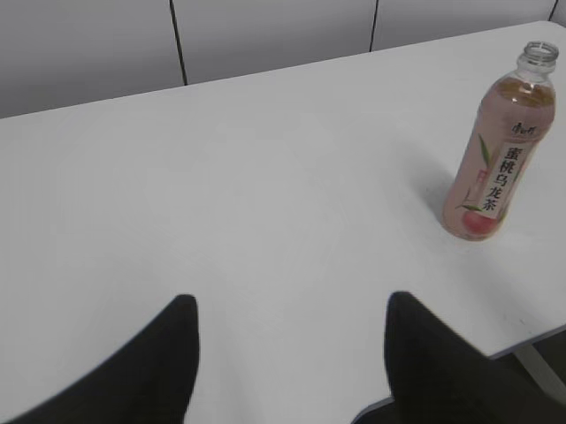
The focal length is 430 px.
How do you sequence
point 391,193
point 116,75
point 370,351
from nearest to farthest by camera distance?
point 370,351
point 391,193
point 116,75

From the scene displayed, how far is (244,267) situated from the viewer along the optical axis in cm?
42.4

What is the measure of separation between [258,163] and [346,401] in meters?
0.294

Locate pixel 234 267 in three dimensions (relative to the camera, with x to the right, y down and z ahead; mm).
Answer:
(-47, 68, 424)

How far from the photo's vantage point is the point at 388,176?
1.704 feet

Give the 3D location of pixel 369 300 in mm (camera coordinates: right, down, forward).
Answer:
(78, 94, 396)

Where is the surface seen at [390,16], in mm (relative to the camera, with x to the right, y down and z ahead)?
(190, -320, 774)

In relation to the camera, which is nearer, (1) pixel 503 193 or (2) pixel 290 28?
(1) pixel 503 193

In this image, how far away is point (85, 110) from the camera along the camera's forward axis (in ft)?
2.043

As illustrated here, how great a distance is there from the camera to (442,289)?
40.5 cm

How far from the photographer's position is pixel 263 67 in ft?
2.494

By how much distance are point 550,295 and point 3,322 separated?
487 mm

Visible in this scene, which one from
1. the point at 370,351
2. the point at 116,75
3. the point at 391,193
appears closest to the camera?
the point at 370,351

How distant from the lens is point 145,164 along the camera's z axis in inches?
21.11

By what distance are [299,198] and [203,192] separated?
0.362 feet

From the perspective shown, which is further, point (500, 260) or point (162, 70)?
point (162, 70)

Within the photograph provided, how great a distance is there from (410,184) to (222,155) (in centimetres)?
23.3

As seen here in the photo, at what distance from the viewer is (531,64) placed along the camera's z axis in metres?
0.345

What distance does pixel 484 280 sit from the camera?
412 millimetres

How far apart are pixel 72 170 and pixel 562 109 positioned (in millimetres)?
659

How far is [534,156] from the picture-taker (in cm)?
54.3

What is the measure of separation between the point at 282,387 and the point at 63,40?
1.865ft

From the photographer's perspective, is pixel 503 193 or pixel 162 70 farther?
pixel 162 70
